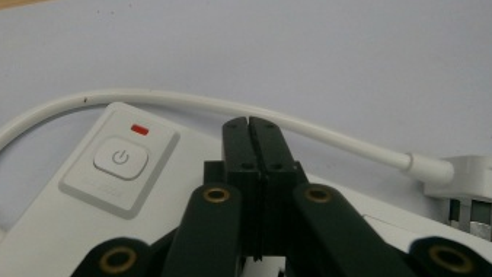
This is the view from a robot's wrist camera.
A tight bounding box around the plug must grow to also include the power button at pixel column 121, row 158. Which side edge has to be pushed outward, the right or left one? -> left
Reading the picture like a line of English text, which of the power strip or the plug would you reach last? -> the plug
Which of the red indicator or the power strip survives longer if the picture is cropped upward from its bottom? -> the red indicator
To centre the power strip, which direction would be counterproductive to pan, left or right? -> right
